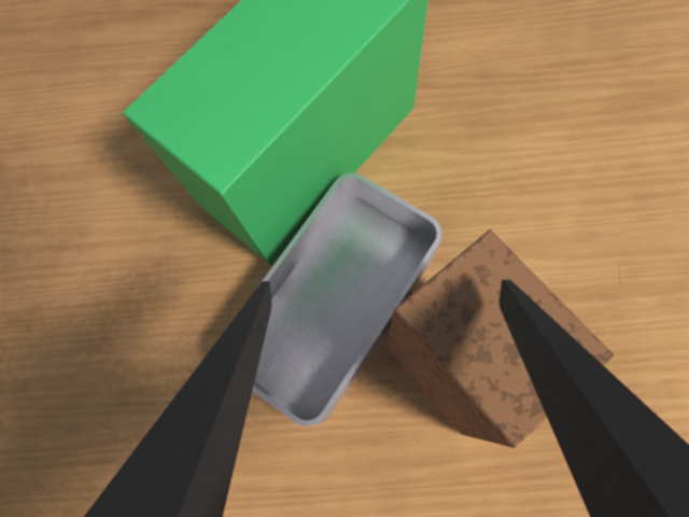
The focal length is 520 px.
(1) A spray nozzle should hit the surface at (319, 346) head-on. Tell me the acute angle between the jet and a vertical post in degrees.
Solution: 0
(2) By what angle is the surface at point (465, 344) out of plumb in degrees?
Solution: 90
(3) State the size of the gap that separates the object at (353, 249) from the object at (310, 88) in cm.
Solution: 0.4
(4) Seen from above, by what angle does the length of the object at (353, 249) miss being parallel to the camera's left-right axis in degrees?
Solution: 56
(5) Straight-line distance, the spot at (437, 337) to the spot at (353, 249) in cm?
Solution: 13.0
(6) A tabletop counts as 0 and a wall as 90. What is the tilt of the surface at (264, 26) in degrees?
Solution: 0
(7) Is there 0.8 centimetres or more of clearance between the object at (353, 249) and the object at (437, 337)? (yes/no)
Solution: No
